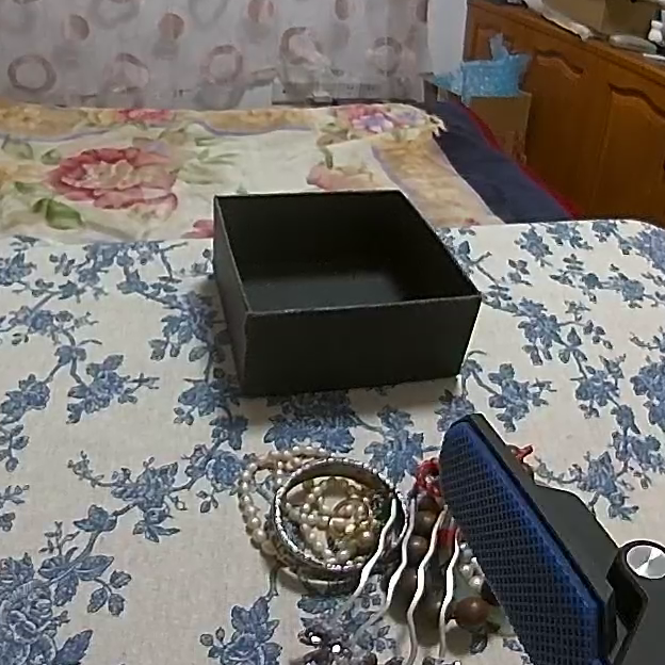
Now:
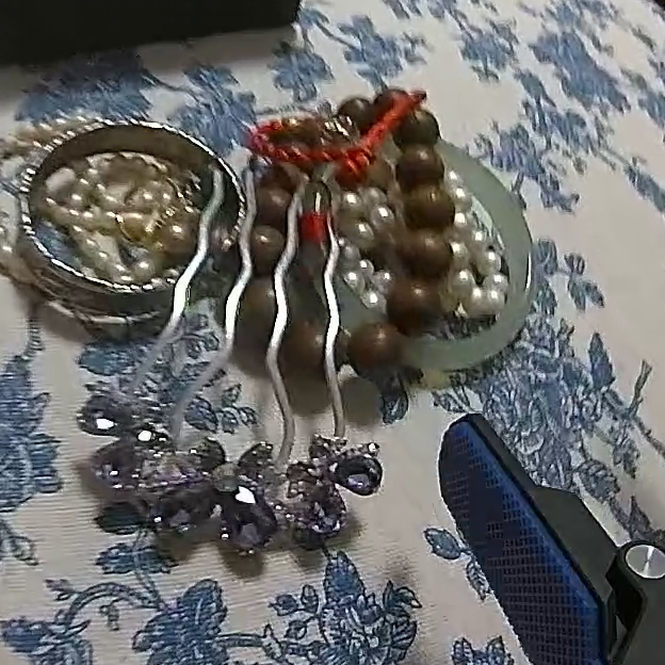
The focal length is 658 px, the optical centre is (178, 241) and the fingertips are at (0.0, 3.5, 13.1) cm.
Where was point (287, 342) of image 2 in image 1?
[420, 605]
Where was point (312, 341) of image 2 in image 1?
[434, 605]
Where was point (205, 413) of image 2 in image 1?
[368, 640]
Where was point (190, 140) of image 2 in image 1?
[378, 475]
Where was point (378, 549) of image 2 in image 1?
out of view
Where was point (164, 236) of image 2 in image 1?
[358, 536]
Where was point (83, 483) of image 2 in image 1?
out of view
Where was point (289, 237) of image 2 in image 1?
[431, 543]
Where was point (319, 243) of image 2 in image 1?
[449, 547]
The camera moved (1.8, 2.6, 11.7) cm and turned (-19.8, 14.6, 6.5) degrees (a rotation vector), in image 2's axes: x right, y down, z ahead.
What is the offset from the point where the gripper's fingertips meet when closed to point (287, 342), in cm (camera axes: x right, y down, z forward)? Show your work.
Same point in image 1: (420, 605)
Lens distortion: too large to triangulate
Depth by eye ≈ 15.3 cm
Right of the camera = (x - centre x) * depth / focal length = (287 - 178) * 15.3 / 658 = 2.5 cm
Down from the camera = (y - centre y) * depth / focal length = (342 - 241) * 15.3 / 658 = 2.3 cm
From the fingertips = (right, down, depth) - fingertips = (2.5, 2.3, 15.3) - (0.0, 3.5, 13.1) = (2.5, -1.2, 2.2) cm
Between the fingers? no
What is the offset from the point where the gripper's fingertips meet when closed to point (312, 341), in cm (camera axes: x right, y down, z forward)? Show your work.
Same point in image 1: (434, 605)
Lens distortion: too large to triangulate
Depth by eye ≈ 14.8 cm
Right of the camera = (x - centre x) * depth / focal length = (312 - 178) * 14.8 / 658 = 3.0 cm
Down from the camera = (y - centre y) * depth / focal length = (341 - 241) * 14.8 / 658 = 2.2 cm
From the fingertips = (right, down, depth) - fingertips = (3.0, 2.2, 14.8) - (0.0, 3.5, 13.1) = (3.0, -1.3, 1.7) cm
Between the fingers? no
